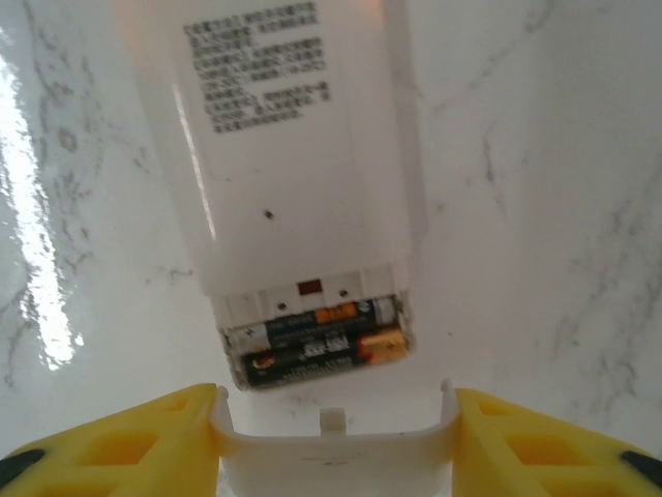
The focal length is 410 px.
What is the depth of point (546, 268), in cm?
12.3
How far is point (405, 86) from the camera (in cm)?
10.2
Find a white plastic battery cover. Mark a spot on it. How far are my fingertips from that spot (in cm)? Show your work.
Where the fingertips would meet: at (333, 409), depth ≈ 9.3 cm
White plastic battery cover: at (267, 93), depth ≈ 8.3 cm
Forward = object depth - fingertip depth = 8.3 - 9.3 = -1.0 cm
Right of the fingertips ≈ -1.4 cm
Down from the fingertips ≈ -6.8 cm
Distance = √(forward² + right² + down²) = √((-1.0)² + (-1.4)² + (-6.8)²) = 7.0 cm
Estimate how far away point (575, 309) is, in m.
0.129
